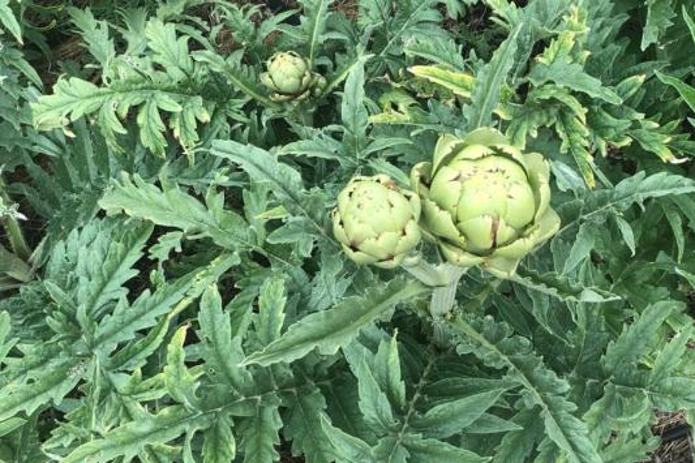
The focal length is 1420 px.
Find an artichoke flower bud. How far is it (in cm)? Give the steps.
Position in the image: (485, 201)
Endpoints: (434, 150), (532, 249)
Size in the image = sqrt((532 - 434)^2 + (249 - 150)^2) = 139 px
True size ≈ 9.0 cm
Depth = focal length * true size / size in the image = 1420 * 9.0 / 139 = 91.9 cm
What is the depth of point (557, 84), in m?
1.17
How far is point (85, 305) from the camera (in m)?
1.18
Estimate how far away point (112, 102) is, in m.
1.25
